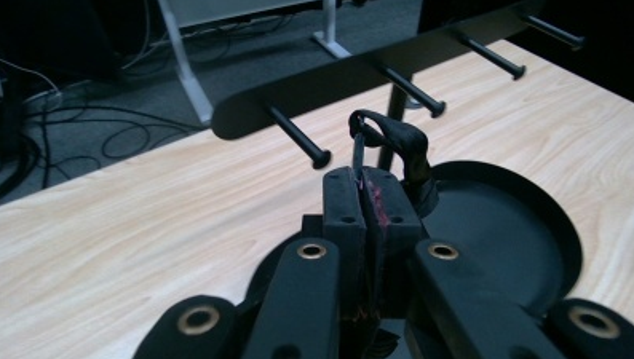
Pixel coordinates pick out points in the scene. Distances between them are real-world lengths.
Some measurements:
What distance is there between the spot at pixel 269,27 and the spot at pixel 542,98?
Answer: Somewhere around 1.72 metres.
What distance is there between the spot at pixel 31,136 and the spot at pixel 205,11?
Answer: Somewhere around 0.83 metres.
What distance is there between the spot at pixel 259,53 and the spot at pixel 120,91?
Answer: Somewhere around 0.66 metres.
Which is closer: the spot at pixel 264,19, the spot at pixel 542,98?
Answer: Looks like the spot at pixel 542,98.
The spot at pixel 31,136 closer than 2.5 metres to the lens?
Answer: Yes.
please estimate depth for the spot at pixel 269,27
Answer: Depth: 1.91 metres.
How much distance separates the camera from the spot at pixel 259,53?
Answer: Approximately 1.74 metres.
